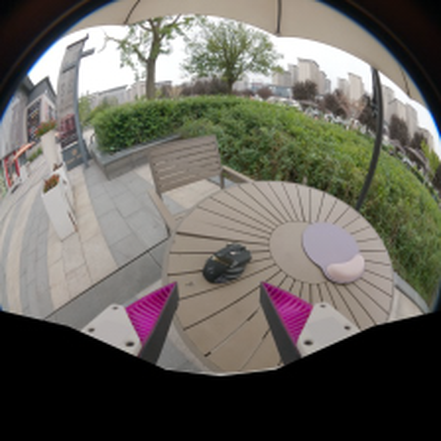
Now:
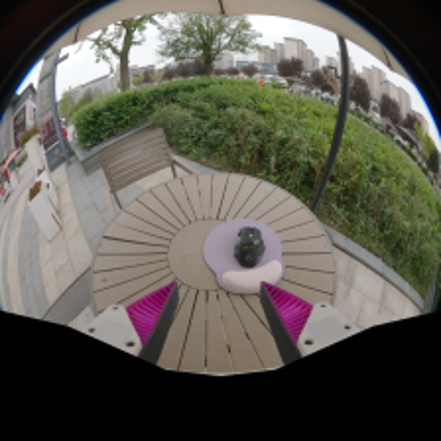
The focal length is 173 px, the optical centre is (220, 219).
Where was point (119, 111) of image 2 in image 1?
[146, 119]
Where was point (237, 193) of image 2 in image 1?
[310, 201]
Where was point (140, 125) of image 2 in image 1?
[166, 136]
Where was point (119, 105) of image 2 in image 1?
[146, 113]
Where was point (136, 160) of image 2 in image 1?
[187, 163]
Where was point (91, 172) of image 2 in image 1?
[112, 177]
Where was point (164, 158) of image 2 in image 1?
[215, 165]
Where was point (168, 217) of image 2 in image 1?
[256, 217]
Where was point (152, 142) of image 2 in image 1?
[204, 148]
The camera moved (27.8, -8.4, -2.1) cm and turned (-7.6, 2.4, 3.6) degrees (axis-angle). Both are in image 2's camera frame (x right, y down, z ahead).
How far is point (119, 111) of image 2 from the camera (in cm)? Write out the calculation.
Same point in image 1: (146, 119)
Lens distortion: too large to triangulate
Estimated depth: about 231.5 cm
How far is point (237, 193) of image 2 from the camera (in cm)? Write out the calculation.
Same point in image 1: (310, 201)
Lens distortion: too large to triangulate
Estimated depth: about 67.6 cm
